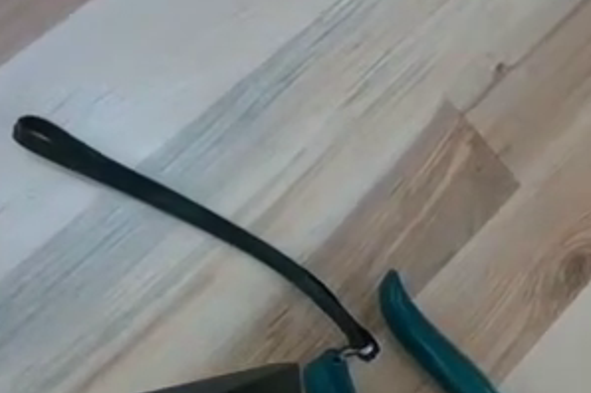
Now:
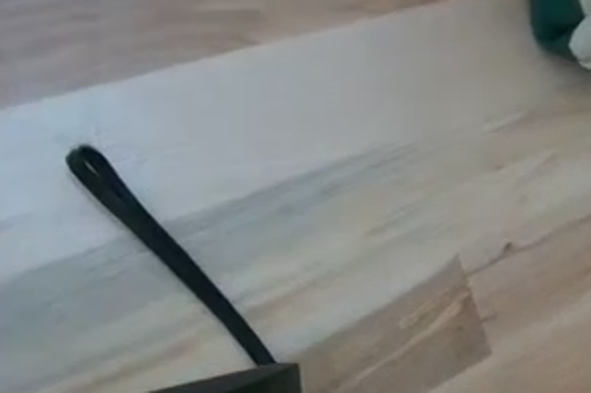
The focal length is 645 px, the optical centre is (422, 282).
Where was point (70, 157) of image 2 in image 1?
[17, 134]
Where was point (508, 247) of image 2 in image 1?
[500, 68]
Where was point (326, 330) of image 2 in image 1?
[338, 216]
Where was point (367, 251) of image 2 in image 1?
[351, 122]
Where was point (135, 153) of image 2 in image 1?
[81, 107]
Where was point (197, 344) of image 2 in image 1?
[215, 271]
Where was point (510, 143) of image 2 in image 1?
out of view
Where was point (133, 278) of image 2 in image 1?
[129, 229]
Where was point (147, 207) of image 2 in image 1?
[114, 156]
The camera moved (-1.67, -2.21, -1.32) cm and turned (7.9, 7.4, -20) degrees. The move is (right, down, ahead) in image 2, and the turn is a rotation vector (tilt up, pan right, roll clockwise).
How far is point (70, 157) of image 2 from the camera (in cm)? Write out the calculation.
Same point in image 1: (17, 134)
Lens distortion: small
Without the rotation = (17, 134) rotated by (-7.9, -7.4, 20) degrees = (-23, 65)
Disparity in x = -23 - 70 = -93 px
Pixels from centre = -23 - 422 = -445 px
Depth = (focal length * move right - pixels from centre * move ahead) / disparity = (645 * (-1.67) - (-445) * (-1.32)) / (-93) = (-1077.15 - 587.4) / (-93) = -1664.55 / (-93) = 17.9 cm
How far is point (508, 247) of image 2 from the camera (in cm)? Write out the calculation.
Same point in image 1: (500, 68)
Lens distortion: small
Without the rotation = (500, 68) rotated by (-7.9, -7.4, 20) degrees = (467, 187)
Disparity in y = 187 - 247 = -60 px
Pixels from centre = 187 - 282 = -95 px
Depth = (focal length * move down - pixels from centre * move ahead) / disparity = (645 * (-2.21) - (-95) * (-1.32)) / (-60) = (-1425.45 - 125.4) / (-60) = -1550.85 / (-60) = 25.8 cm
